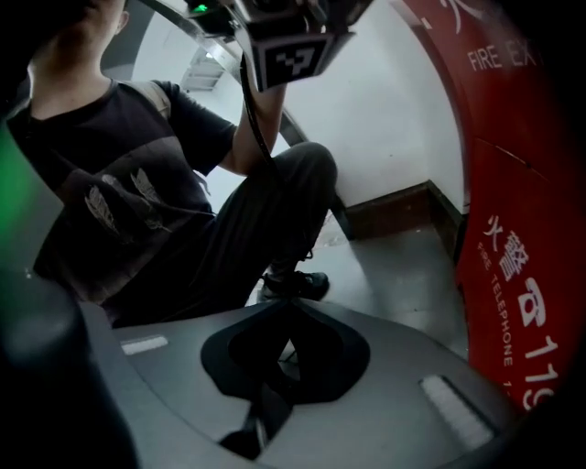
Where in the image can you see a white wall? (385,119)
